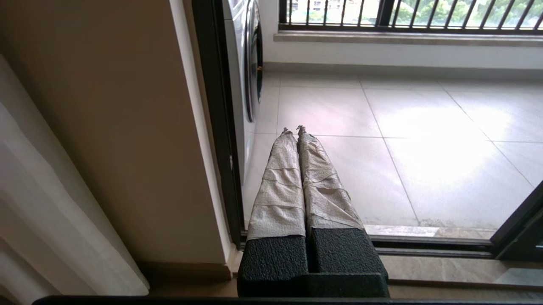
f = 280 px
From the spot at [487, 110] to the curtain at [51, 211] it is 2.55 m.
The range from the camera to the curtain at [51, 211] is 0.61 m.
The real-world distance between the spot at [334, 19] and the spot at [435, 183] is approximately 1.72 m.
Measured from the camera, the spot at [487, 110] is 2.00 m away.
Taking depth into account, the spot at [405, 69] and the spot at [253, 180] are 1.94 m apart.
